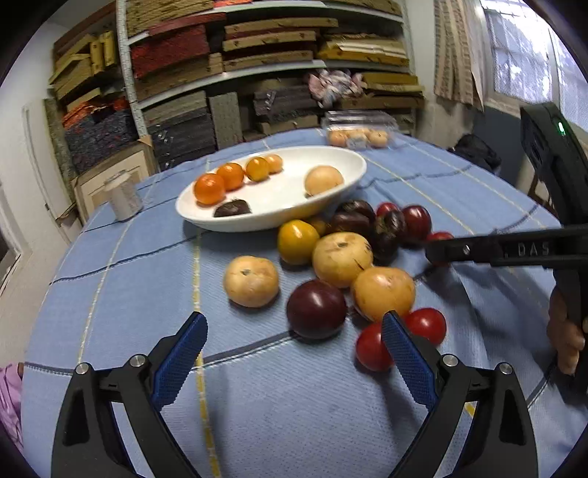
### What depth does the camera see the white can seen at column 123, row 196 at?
32.5 cm, roughly.

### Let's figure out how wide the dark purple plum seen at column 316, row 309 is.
I'd put it at 3.8 cm.

